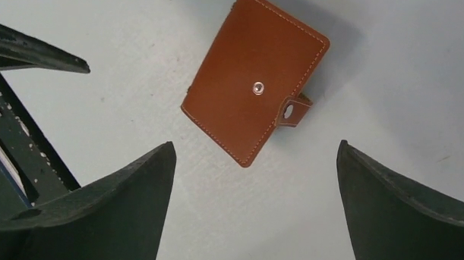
1. Would you say the small reddish-brown stitched-leather card holder is wider than 0.1 m?
No.
2. What's the camera's distance to the small reddish-brown stitched-leather card holder in meters? Number only.
0.229
